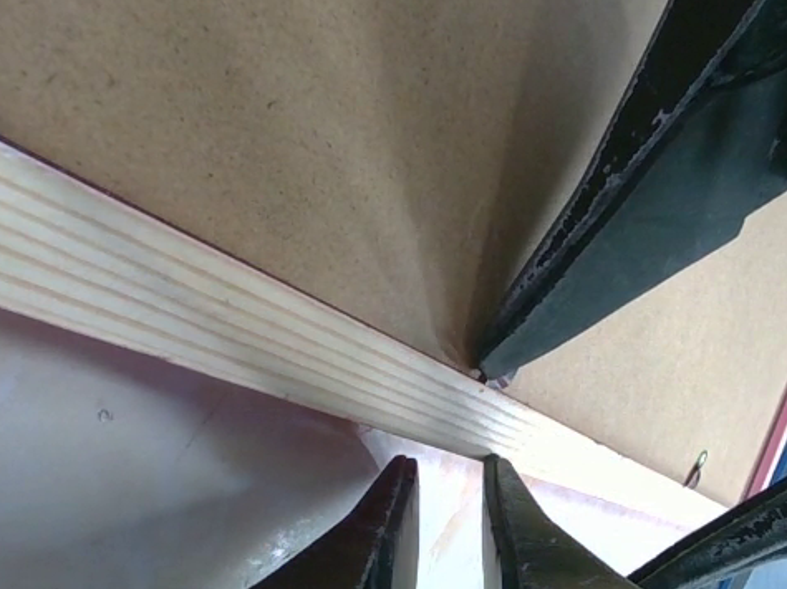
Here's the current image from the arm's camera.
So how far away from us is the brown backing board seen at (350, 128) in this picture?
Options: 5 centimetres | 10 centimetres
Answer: 10 centimetres
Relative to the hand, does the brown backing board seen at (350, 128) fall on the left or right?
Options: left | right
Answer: left
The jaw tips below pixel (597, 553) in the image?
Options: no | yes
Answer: no
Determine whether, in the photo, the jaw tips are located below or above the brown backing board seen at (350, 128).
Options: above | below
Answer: below
